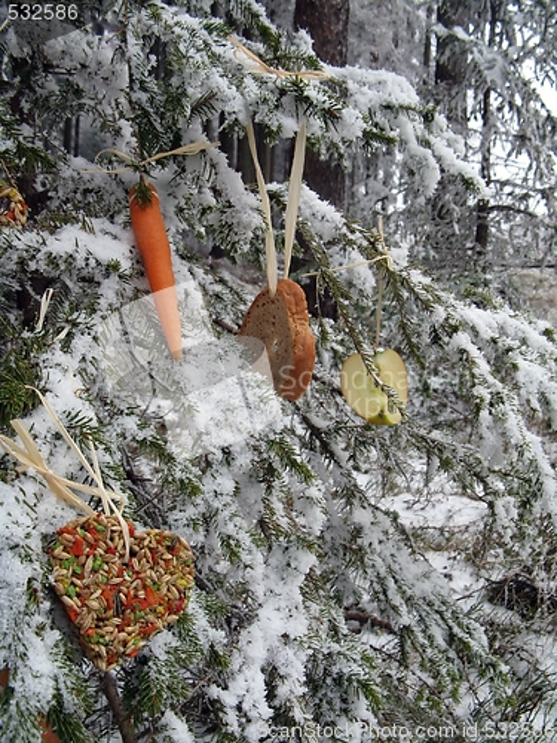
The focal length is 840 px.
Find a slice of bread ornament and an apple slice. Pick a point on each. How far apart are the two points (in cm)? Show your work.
Slice of bread ornament: at (284, 336), depth ≈ 73.8 cm
Apple slice: at (373, 393), depth ≈ 86.3 cm
Offset in the image plane ≈ 10.7 cm
Depth offset = 86.3 - 73.8 = 12.5 cm
Total distance = √(offset in the image plane² + depth offset²) = √(10.7² + 12.5²) = 16.5 cm
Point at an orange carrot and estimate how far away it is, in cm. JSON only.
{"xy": [156, 260], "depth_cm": 72.6}
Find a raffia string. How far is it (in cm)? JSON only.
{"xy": [266, 214], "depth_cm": 76.1}
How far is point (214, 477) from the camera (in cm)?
76.0
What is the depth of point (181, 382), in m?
0.739
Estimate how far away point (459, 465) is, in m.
1.004
